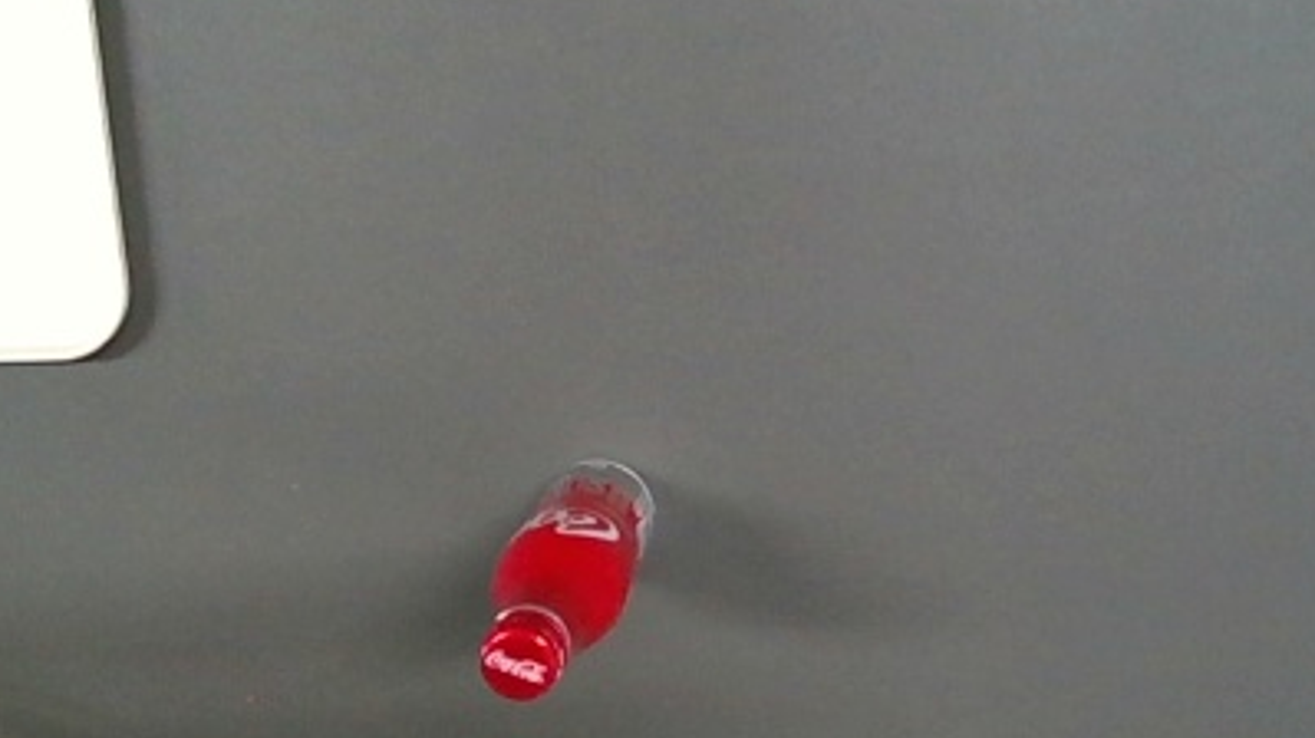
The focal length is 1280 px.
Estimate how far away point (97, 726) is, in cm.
64.6
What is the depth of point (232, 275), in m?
0.596
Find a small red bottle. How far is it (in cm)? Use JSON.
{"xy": [565, 578], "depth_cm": 47.7}
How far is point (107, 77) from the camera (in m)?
0.577
